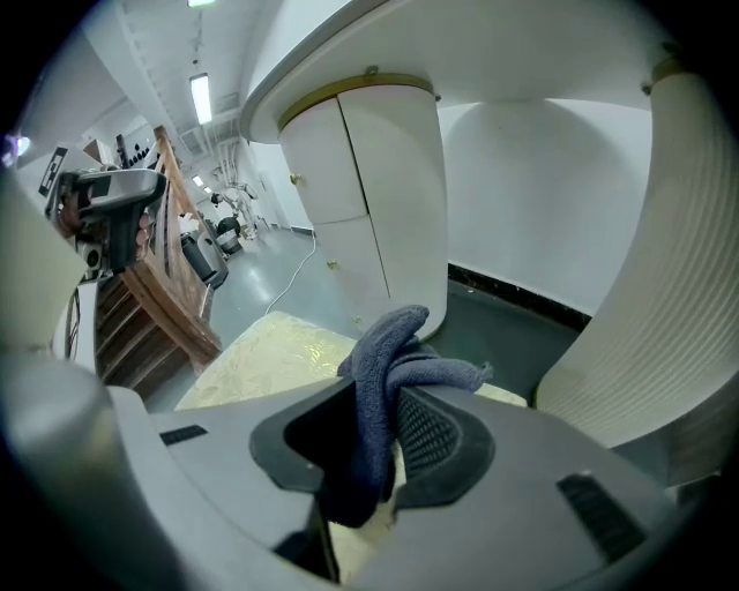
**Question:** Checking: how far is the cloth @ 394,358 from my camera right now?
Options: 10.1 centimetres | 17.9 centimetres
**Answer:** 10.1 centimetres

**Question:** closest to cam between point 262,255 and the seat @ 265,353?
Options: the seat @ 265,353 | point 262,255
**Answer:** the seat @ 265,353

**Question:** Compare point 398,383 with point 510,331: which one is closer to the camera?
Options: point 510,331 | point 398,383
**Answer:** point 398,383

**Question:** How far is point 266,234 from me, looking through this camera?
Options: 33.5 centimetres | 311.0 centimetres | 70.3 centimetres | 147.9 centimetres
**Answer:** 311.0 centimetres

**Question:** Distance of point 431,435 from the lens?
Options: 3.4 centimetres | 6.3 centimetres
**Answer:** 6.3 centimetres

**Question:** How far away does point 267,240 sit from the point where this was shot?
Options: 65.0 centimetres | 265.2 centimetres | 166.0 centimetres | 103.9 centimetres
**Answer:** 265.2 centimetres

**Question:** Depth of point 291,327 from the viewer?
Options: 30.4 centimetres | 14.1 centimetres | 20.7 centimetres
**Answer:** 20.7 centimetres

